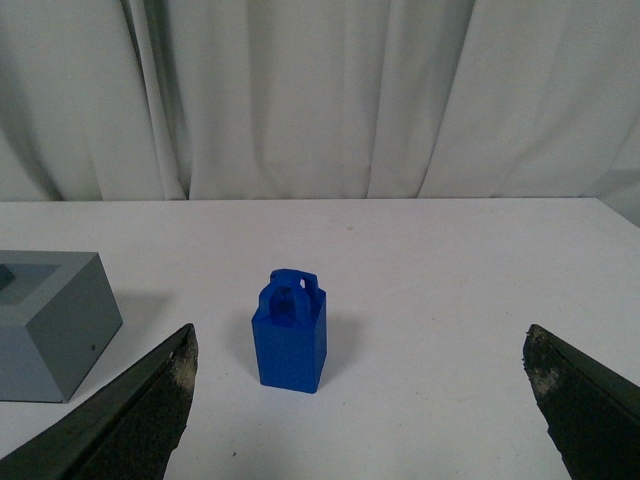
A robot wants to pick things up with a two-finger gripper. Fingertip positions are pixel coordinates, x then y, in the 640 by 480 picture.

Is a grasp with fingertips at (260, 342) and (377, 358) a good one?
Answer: No

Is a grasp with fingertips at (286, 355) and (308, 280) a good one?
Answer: Yes

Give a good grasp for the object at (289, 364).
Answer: [[243, 299], [344, 320]]

